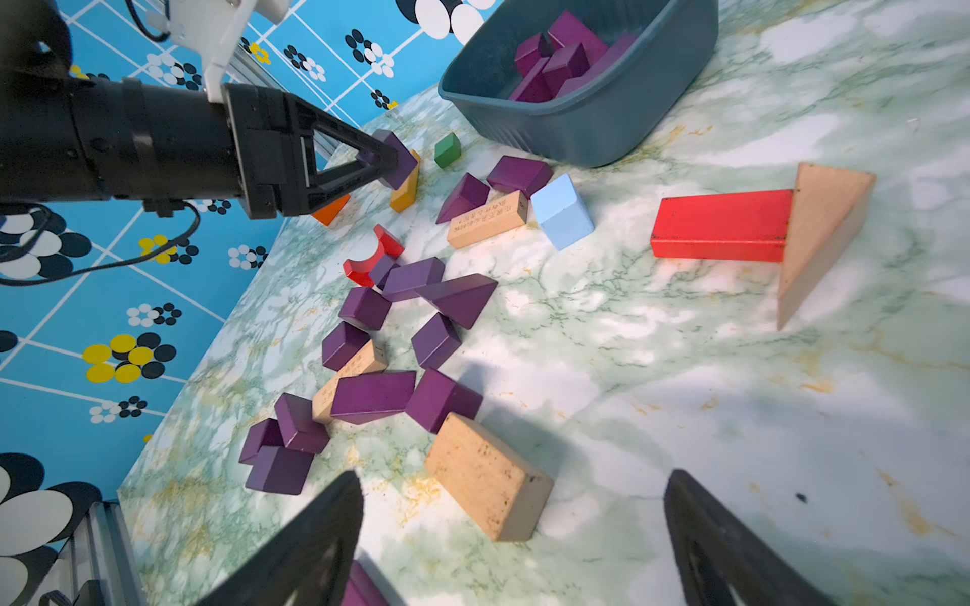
toward the plain tan wooden block at (496, 485), the camera-relative depth direction for the small purple brick at (372, 396): closer
Best lateral move for the gripper to clear the small purple brick at (372, 396): right.
Relative to the plain tan wooden block at (496, 485), the purple cube at (439, 396) is, in the camera's directions, 1.3 in to the left, 1.0 in up and 1.7 in forward.
